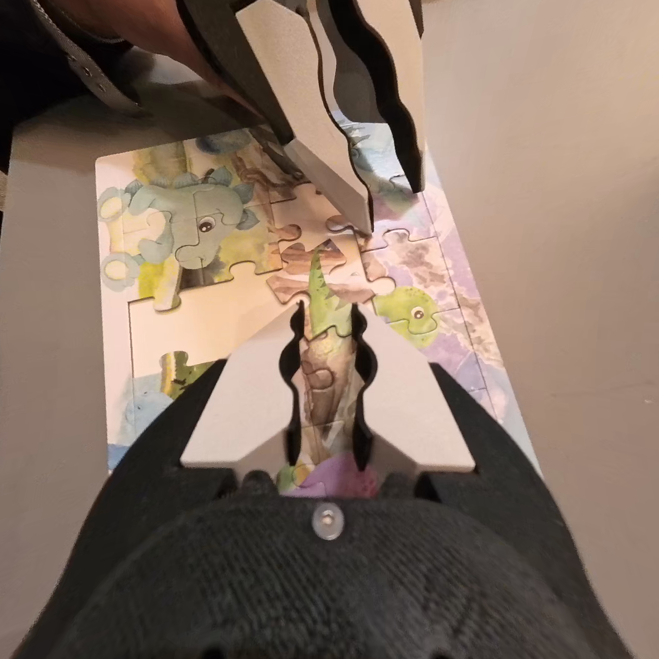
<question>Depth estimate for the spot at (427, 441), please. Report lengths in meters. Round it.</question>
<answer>0.07 meters</answer>
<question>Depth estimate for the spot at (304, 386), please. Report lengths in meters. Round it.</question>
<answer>0.15 meters</answer>
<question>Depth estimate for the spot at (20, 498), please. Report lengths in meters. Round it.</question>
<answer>0.14 meters</answer>
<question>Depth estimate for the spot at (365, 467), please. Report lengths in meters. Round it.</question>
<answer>0.14 meters</answer>
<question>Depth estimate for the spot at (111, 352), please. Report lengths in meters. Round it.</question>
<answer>0.16 meters</answer>
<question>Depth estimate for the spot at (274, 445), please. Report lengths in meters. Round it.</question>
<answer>0.07 meters</answer>
